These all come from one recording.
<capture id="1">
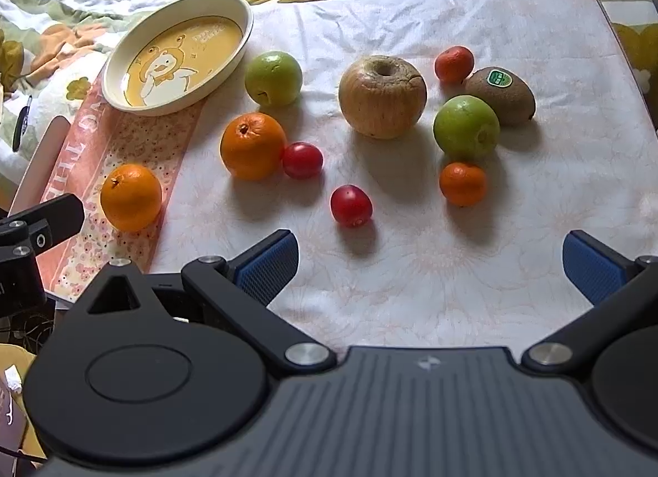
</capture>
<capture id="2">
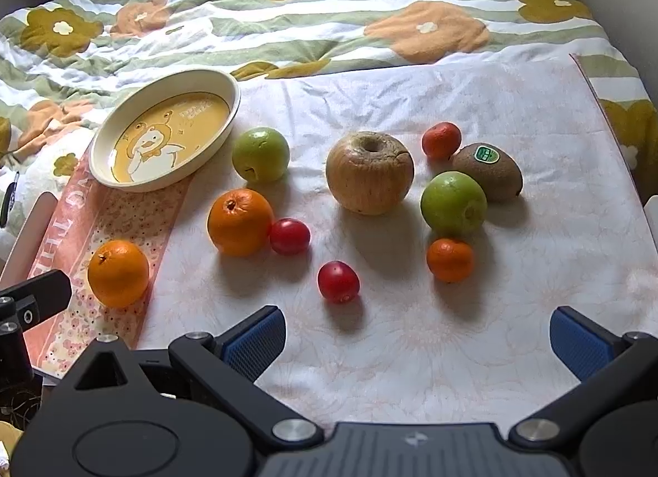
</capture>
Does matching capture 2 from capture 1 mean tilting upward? yes
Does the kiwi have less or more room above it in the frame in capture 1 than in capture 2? less
